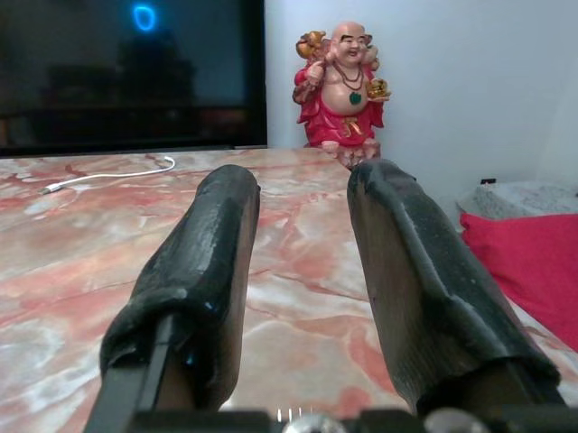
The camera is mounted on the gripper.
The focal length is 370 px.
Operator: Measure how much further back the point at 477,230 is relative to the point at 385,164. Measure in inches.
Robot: 24in
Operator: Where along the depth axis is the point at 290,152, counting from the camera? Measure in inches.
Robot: 31in
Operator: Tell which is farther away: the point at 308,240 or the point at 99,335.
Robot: The point at 308,240
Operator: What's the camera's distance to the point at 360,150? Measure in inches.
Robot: 47in
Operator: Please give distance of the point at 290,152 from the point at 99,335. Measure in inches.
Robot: 23in
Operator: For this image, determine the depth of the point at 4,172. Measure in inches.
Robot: 25in
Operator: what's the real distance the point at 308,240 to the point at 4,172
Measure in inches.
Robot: 23in
